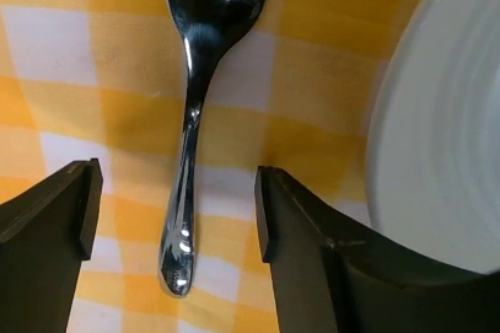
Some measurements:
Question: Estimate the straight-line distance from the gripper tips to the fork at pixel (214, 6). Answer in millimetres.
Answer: Approximately 55 mm.

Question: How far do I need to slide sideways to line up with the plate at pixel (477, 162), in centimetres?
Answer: Just about 8.0 cm to the right.

